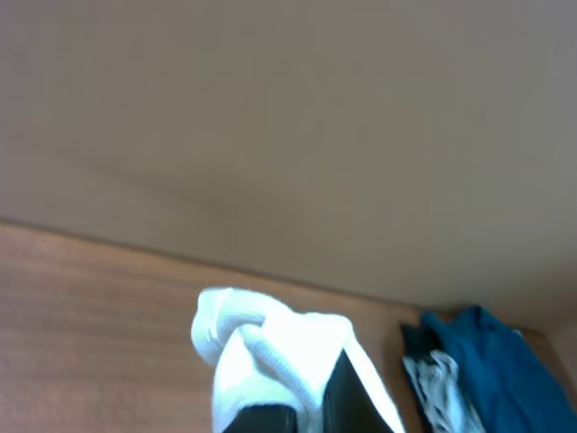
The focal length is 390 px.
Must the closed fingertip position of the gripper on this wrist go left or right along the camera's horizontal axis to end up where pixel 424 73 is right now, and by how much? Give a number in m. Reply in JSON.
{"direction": "right", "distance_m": 0.091}

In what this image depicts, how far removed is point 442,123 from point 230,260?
0.882ft

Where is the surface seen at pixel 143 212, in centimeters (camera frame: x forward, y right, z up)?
(36.9, -13.2, 0.4)

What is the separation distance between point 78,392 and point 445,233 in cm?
38.7

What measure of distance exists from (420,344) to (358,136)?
1.119 feet

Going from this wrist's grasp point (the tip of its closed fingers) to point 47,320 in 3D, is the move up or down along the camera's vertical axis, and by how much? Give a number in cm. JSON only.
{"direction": "down", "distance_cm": 5.4}

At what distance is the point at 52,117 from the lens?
0.278 meters

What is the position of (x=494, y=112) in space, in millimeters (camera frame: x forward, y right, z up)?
(299, 164, 83)

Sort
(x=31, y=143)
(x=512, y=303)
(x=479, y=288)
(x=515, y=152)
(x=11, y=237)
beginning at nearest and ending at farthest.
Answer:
1. (x=31, y=143)
2. (x=515, y=152)
3. (x=11, y=237)
4. (x=479, y=288)
5. (x=512, y=303)

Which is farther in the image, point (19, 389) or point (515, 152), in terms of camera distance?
point (515, 152)

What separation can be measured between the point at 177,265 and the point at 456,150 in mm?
308

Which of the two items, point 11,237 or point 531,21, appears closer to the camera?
point 531,21

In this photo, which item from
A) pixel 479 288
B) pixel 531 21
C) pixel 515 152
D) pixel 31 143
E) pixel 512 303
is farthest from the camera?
pixel 512 303

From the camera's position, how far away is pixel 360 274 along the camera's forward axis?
50.3 cm

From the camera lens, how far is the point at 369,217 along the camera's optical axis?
0.401 metres

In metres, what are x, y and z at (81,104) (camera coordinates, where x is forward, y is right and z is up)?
(0.271, -0.139, 0.076)

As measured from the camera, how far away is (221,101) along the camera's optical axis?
0.276m

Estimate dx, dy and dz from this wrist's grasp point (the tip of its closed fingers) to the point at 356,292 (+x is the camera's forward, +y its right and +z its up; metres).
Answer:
(0.452, 0.092, -0.074)

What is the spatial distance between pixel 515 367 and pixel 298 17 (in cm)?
54.7

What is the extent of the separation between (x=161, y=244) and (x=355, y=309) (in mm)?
276

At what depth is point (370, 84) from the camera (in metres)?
0.272

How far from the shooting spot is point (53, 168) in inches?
12.43

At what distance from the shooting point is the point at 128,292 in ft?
1.280

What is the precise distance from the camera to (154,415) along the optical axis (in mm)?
337

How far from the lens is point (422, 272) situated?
0.514 m

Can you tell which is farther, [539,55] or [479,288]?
[479,288]

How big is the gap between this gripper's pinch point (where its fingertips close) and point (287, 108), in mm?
220
